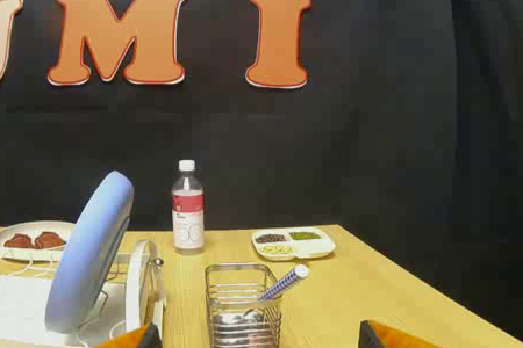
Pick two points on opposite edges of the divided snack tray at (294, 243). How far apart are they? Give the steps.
Actual size ≈ 15.1 cm
Edge pixels: (254, 246), (334, 242)
Size in the image = sqrt((334 - 254)^2 + (246 - 242)^2) = 80 px
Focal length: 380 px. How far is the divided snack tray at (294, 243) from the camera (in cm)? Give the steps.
Distance from the camera = focal length * actual size / size in the image = 380 * 15.1 / 80 = 71.7 cm
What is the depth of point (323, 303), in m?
0.479
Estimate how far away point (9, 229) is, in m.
0.686
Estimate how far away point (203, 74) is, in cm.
86.3
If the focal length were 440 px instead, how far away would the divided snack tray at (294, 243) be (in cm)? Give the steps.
Distance from the camera = focal length * actual size / size in the image = 440 * 15.1 / 80 = 83.0 cm
